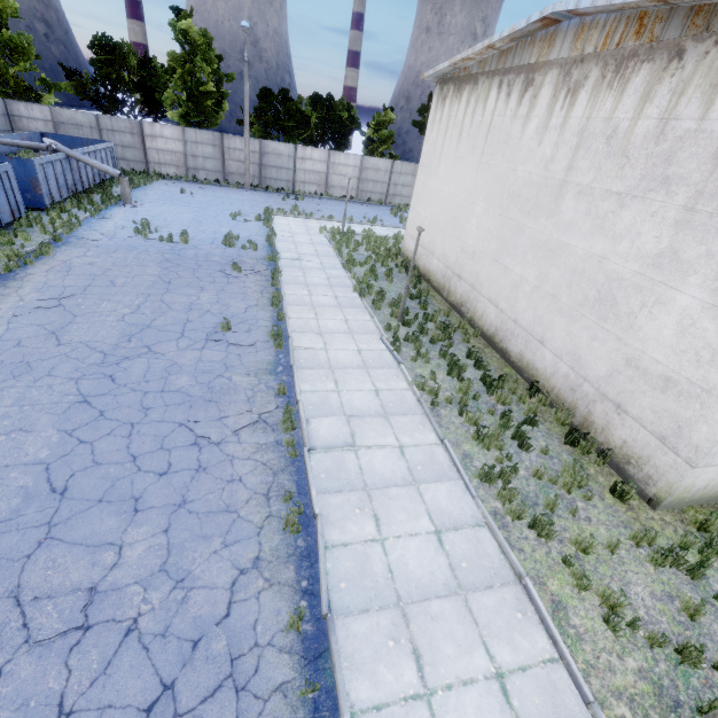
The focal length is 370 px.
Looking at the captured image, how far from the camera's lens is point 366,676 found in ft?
14.8

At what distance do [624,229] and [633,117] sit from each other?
7.73 ft

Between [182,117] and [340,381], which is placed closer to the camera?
[340,381]

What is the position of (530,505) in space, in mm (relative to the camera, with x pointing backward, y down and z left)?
(-7127, 2845, -3334)

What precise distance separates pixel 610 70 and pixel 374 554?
37.6ft

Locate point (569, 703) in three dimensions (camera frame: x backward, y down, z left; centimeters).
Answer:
(-458, 431, -263)

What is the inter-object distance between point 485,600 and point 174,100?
38.7 m

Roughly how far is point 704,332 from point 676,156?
3.46m

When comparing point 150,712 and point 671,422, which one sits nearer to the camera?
point 150,712

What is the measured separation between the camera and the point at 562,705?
4.55 meters

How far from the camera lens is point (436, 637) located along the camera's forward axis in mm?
4960

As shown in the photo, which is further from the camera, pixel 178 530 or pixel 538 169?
pixel 538 169

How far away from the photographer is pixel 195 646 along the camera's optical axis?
177 inches

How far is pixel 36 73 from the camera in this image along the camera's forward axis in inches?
2975

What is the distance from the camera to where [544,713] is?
4454 mm

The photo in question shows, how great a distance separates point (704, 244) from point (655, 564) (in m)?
5.74

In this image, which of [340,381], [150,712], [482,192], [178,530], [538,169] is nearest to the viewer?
[150,712]

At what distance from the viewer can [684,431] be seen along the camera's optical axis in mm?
6952

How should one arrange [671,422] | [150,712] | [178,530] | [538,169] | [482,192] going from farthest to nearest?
[482,192] > [538,169] > [671,422] > [178,530] > [150,712]

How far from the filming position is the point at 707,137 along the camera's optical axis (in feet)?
21.7

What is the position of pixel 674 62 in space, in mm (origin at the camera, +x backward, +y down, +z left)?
(-7132, -5745, -6124)

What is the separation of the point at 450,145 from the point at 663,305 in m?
11.5

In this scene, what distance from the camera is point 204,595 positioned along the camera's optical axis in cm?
499
